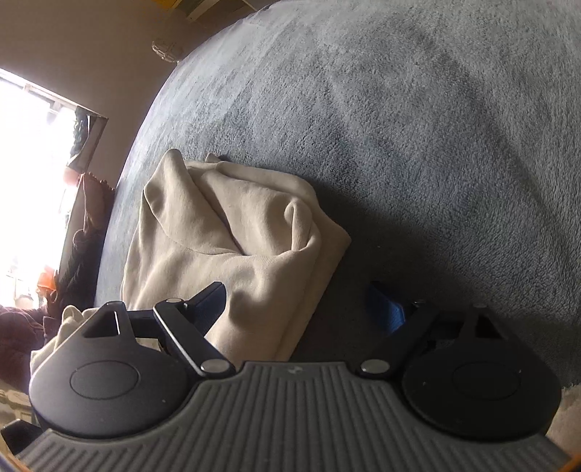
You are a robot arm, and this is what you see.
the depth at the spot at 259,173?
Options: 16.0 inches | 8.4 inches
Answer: 8.4 inches
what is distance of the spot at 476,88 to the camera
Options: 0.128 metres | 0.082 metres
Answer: 0.128 metres
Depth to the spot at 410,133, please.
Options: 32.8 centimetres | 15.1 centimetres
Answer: 15.1 centimetres
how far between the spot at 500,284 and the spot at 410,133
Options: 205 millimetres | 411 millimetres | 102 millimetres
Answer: 102 millimetres
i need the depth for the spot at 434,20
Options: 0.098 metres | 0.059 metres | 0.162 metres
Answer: 0.162 metres
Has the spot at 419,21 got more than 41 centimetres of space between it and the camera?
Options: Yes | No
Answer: No
